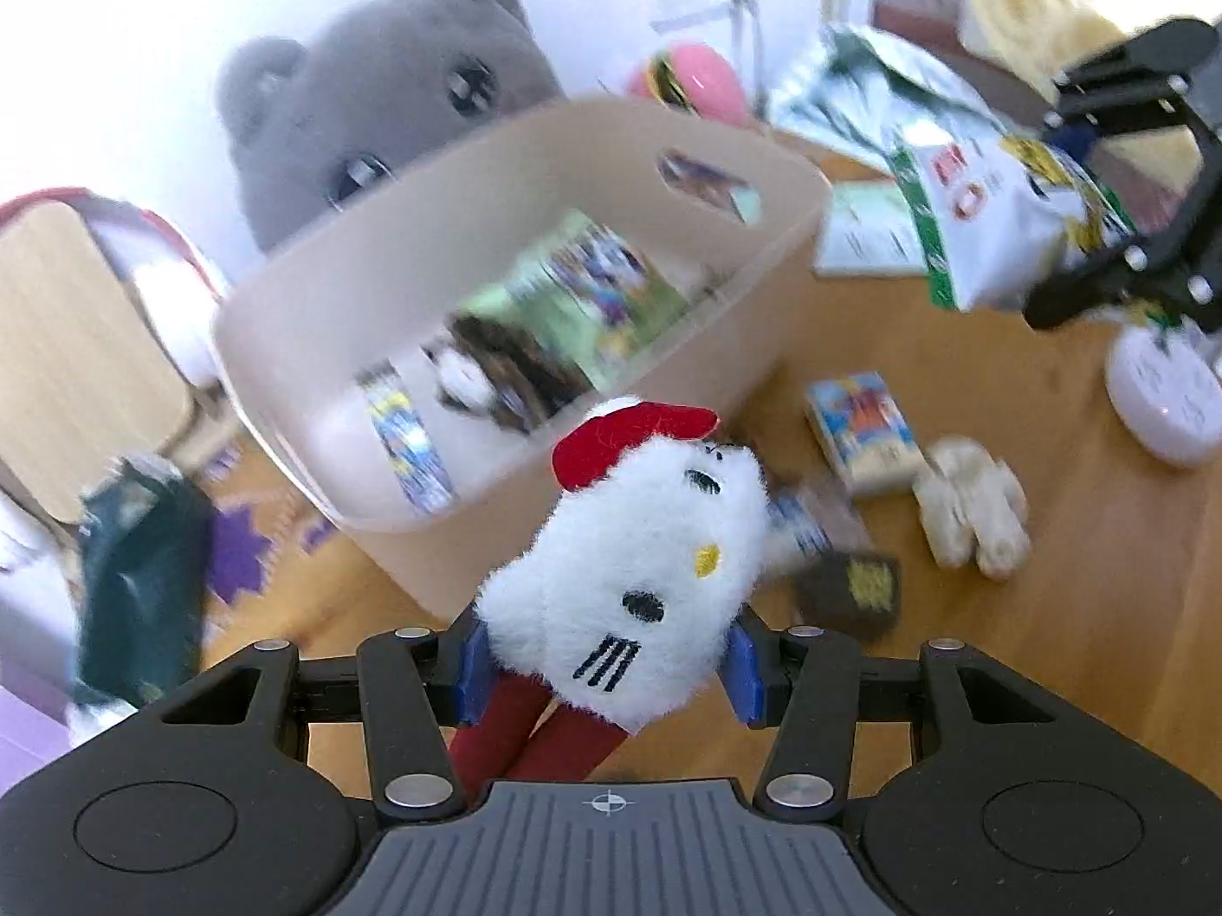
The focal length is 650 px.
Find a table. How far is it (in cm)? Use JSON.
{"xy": [1089, 618], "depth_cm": 27.6}
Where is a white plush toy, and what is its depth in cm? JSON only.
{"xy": [639, 566], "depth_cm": 12.4}
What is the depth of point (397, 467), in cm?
33.1
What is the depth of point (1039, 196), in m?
0.17
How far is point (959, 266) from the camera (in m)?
0.19
